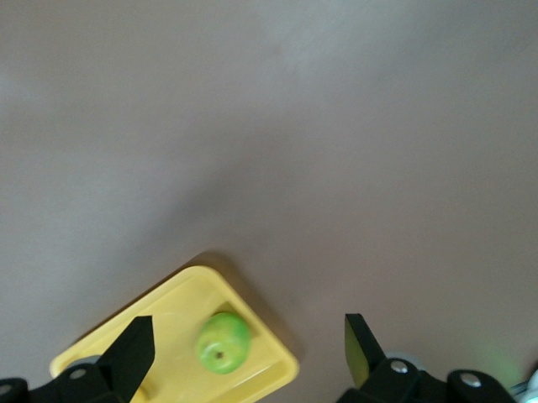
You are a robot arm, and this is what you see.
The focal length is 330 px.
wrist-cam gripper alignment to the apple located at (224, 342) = 54 millimeters to the left, then 177 millimeters down.
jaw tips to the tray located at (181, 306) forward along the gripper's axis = 342 millimeters.
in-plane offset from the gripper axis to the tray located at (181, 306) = 130 millimeters to the left, then 147 millimeters down.
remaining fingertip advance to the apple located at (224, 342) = 286 millimeters.
